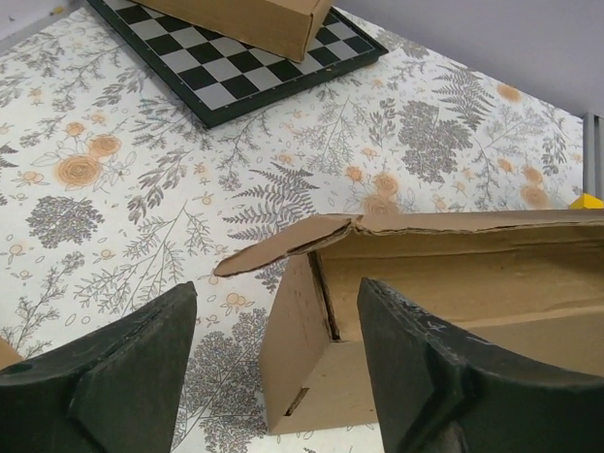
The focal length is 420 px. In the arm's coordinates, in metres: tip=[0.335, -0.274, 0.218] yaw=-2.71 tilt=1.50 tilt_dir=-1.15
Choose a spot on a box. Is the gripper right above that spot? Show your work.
Box: at (561, 281)
Going straight down, the gripper lands at: (229, 419)
Offset right in the image ≈ 0.145 m
Offset up in the image ≈ 0.029 m
Image right, in the arm's axes = (cos(yaw), sin(yaw)) = (cos(-2.71), sin(-2.71)) = (-0.908, -0.418)
Image up, in the arm's axes = (-sin(yaw), cos(yaw)) = (0.418, -0.908)
Move = offset right × image right + offset up × image up = 0.145 × (-0.908, -0.418) + 0.029 × (0.418, -0.908) = (-0.120, -0.087) m
Target = tip + move = (0.335, -0.274) + (-0.120, -0.087) = (0.215, -0.361) m
Distance to move = √((-0.120)² + (-0.087)²) = 0.148 m
Lined up (within 0.02 m)? 0.148 ≥ 0.02, so no
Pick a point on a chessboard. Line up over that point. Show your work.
Chessboard: at (230, 78)
Going straight down, the gripper lands at: (229, 419)
Offset right in the image ≈ -0.030 m
Offset up in the image ≈ 0.373 m
Image right, in the arm's axes = (cos(yaw), sin(yaw)) = (cos(-2.71), sin(-2.71)) = (-0.908, -0.418)
Image up, in the arm's axes = (-sin(yaw), cos(yaw)) = (0.418, -0.908)
Move = offset right × image right + offset up × image up = -0.030 × (-0.908, -0.418) + 0.373 × (0.418, -0.908) = (0.183, -0.326) m
Target = tip + move = (0.335, -0.274) + (0.183, -0.326) = (0.518, -0.600) m
Distance to move = √(0.183² + (-0.326)²) = 0.374 m
Lined up before moving (within 0.02 m)? 0.374 ≥ 0.02, so no
